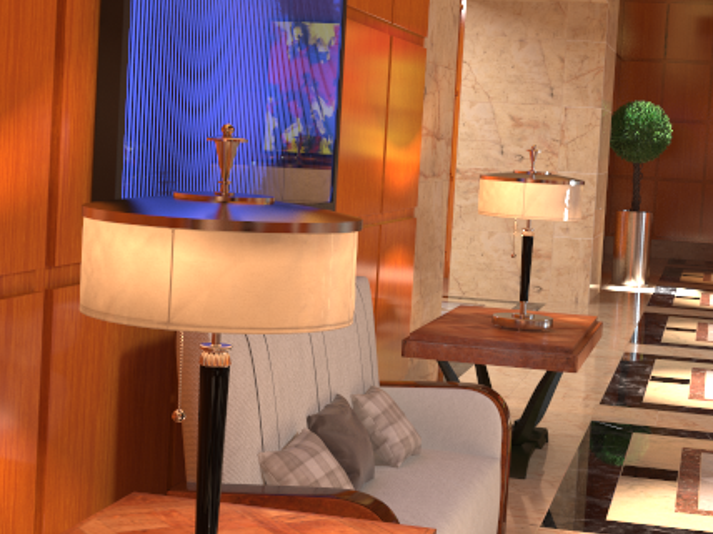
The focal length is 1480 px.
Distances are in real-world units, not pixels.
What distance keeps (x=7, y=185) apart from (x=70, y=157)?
11.6 inches

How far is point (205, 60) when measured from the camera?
3837 mm

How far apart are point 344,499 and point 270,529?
0.37m

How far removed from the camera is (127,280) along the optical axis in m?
2.24

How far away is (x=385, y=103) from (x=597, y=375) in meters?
3.67

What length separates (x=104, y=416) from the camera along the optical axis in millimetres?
3500

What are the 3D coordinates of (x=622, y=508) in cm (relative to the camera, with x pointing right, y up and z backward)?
(105, -95, -586)

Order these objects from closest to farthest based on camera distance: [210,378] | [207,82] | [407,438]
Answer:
1. [210,378]
2. [207,82]
3. [407,438]

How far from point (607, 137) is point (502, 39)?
157cm

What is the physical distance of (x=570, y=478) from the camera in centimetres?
634

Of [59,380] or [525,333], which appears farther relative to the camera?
[525,333]

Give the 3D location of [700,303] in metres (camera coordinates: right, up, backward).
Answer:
(3.29, -0.35, -14.17)

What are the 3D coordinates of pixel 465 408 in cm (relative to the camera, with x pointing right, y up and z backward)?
(36, -47, -495)

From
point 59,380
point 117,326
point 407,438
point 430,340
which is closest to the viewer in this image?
point 59,380

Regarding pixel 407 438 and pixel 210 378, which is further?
pixel 407 438

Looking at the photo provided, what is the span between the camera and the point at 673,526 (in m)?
5.62

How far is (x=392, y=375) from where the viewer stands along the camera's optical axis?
6722 mm

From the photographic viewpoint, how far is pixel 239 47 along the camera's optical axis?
4090mm

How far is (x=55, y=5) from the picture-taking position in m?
3.07

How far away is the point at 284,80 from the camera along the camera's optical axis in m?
4.54

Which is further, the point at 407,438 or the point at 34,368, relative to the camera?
the point at 407,438

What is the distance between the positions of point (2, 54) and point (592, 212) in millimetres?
10957

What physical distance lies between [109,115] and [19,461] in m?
0.79
